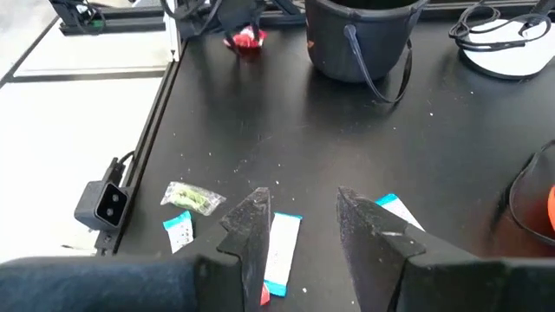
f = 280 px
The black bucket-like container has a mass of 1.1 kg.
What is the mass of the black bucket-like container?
The black bucket-like container has a mass of 1.1 kg.
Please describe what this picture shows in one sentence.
The picture shows a dark tabletop seen from behind a pair of black gripper fingers, with several small wrapped items, a black bucket-like container and some cables on it.
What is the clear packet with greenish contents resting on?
The clear packet is resting on the dark tabletop.
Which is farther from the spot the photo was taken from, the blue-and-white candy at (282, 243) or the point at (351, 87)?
point at (351, 87)
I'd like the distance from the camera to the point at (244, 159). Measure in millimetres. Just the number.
384
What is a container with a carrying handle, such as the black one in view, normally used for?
Holding and carrying things.
